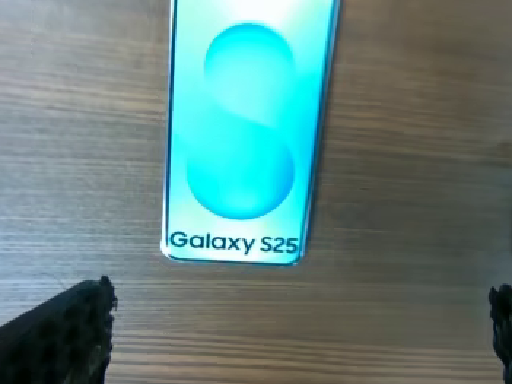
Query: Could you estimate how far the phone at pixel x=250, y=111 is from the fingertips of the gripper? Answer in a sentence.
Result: That's about 0.132 metres.
